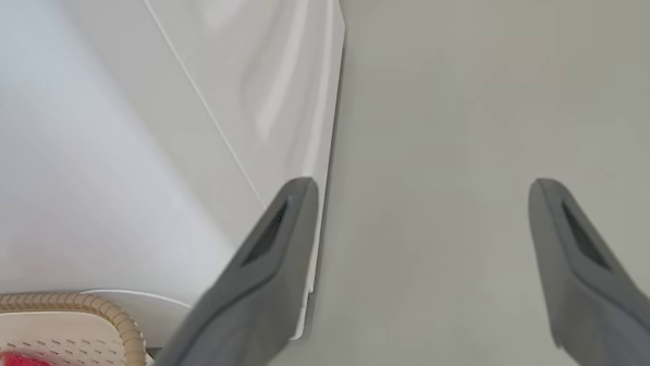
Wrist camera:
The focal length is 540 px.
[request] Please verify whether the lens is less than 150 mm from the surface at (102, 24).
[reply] No.
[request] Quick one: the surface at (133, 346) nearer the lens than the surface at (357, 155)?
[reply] Yes.
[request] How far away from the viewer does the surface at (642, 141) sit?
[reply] Relative to the camera, the surface at (642, 141) sits at a depth of 463 mm.
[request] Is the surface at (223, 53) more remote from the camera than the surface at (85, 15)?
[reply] Yes.
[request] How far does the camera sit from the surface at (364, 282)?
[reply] The distance from the camera to the surface at (364, 282) is 469 mm.
